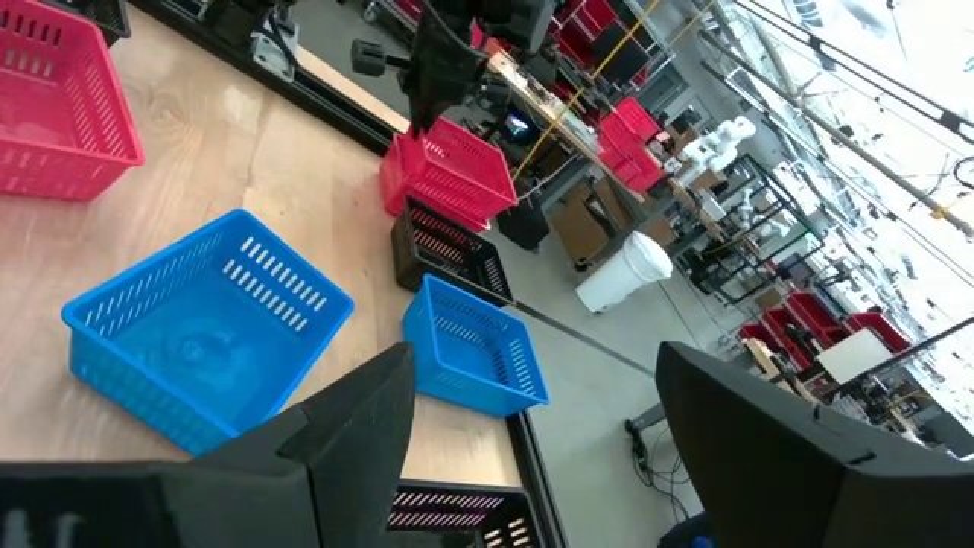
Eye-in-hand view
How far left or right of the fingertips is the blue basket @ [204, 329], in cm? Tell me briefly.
It comes to 21.2 cm left.
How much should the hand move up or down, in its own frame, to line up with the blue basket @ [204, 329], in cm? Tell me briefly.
Move 9.9 cm down.
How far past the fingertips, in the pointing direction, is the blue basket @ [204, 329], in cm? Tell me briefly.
21.2 cm from the fingertips.
